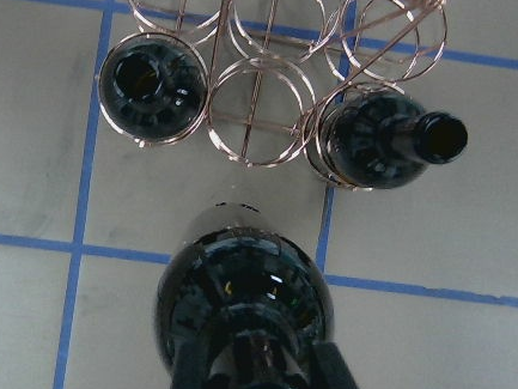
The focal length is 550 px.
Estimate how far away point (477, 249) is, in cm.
55.2
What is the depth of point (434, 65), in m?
0.549
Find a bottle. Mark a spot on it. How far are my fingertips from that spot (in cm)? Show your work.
Where the fingertips would meet: at (257, 376), depth ≈ 16.0 cm
Bottle: at (378, 139), depth ≈ 36.5 cm
Forward = object depth - fingertip depth = 36.5 - 16.0 = 20.5 cm
Right of the fingertips ≈ 9.4 cm
Down from the fingertips ≈ -7.9 cm
Distance = √(forward² + right² + down²) = √(20.5² + 9.4² + (-7.9)²) = 23.9 cm
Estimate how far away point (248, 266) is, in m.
0.224
